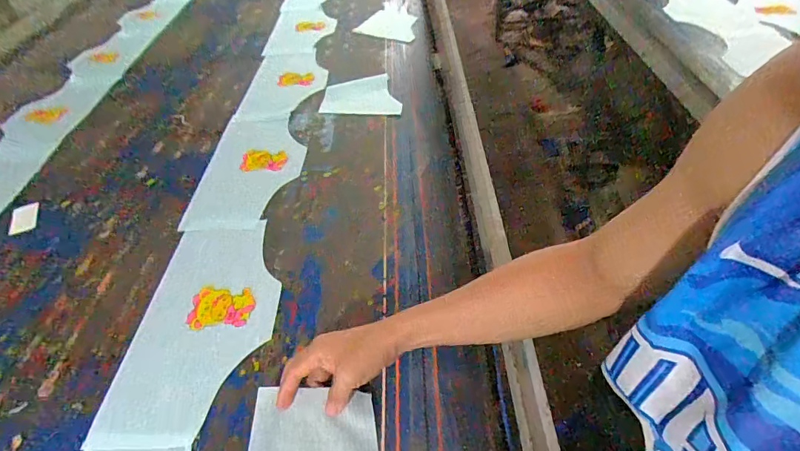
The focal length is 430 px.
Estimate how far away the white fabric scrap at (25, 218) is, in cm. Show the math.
Edges: (38, 202), (8, 235)
True size ~ 7.5 cm
Size in pixels = sqrt((38 - 8)**2 + (235 - 202)**2) = 45 px
Depth = focal length * true size / size in pixels = 430 * 7.5 / 45 = 71.7 cm
